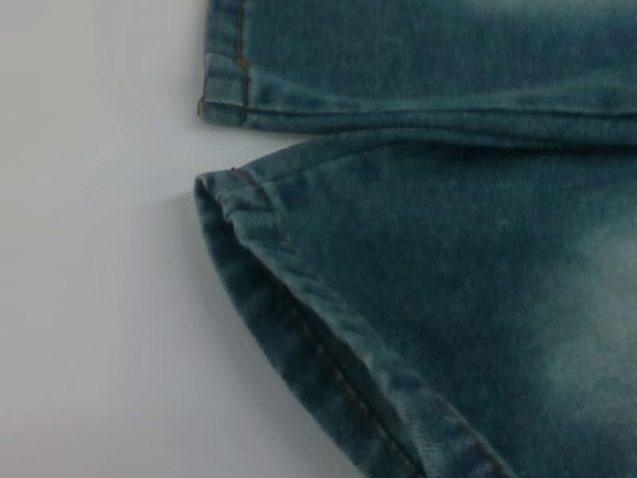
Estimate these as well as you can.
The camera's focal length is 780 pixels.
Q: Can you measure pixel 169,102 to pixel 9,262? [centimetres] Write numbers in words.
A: seven centimetres
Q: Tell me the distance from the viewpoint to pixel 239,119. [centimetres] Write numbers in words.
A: twenty-four centimetres
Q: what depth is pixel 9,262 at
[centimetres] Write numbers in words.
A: twenty-three centimetres
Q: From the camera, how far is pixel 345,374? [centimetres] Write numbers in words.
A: twenty centimetres
